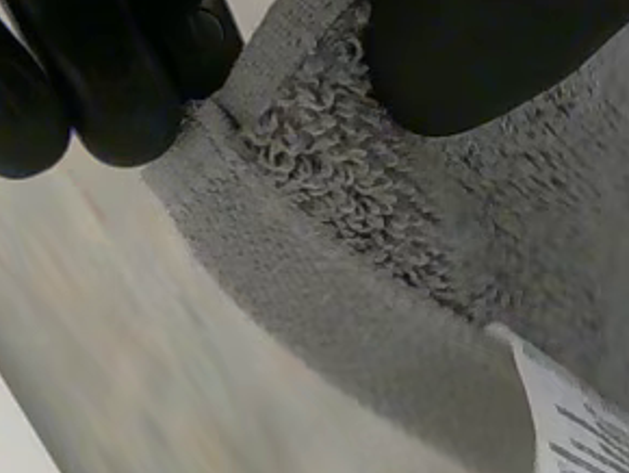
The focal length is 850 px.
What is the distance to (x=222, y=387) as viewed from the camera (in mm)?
539

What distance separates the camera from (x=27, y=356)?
2.057ft

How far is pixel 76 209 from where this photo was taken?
58.9 centimetres

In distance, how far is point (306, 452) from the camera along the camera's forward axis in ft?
1.686

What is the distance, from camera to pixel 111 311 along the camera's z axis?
1.919 ft

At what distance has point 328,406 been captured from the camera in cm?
51.6

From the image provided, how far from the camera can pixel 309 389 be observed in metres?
0.520
